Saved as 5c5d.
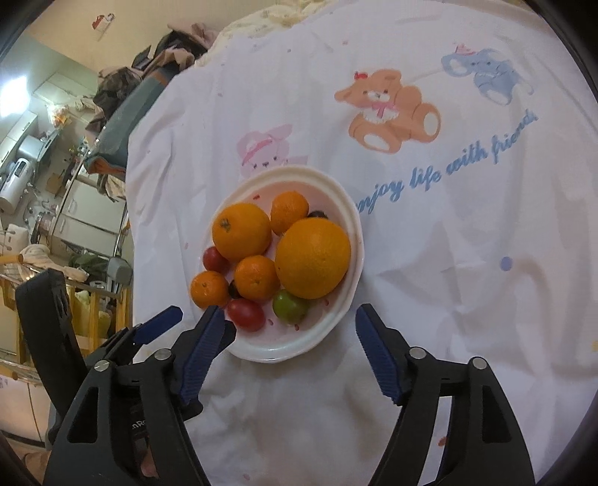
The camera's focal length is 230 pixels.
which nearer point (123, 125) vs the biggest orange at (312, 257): the biggest orange at (312, 257)
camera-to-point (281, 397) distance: 18.2 cm
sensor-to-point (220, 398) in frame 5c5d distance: 21.3 cm
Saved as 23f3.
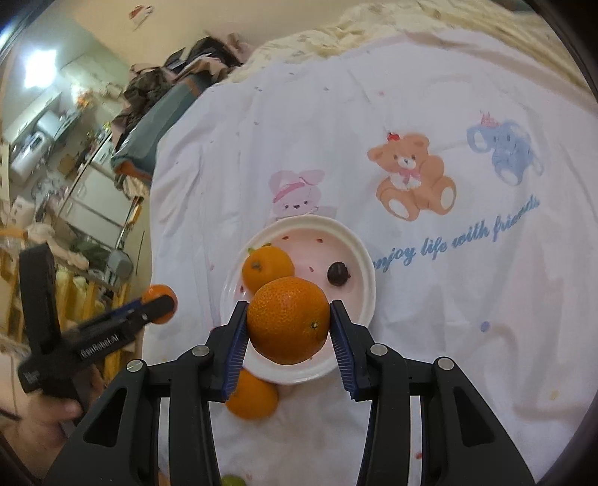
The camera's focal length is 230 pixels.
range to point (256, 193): 37.1 cm
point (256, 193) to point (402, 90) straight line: 32.9 cm
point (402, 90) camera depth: 30.8 cm
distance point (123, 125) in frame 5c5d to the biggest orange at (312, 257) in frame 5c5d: 61.7 cm
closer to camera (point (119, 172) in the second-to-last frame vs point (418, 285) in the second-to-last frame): point (418, 285) in the second-to-last frame
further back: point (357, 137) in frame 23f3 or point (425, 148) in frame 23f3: point (357, 137) in frame 23f3
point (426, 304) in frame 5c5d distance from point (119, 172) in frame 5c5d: 62.5 cm
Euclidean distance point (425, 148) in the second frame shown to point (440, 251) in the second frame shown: 14.5 cm
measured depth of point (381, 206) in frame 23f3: 25.6 cm
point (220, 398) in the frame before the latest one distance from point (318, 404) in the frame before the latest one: 12.2 cm
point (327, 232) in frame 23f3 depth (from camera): 26.9 cm
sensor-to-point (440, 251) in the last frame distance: 20.4 cm
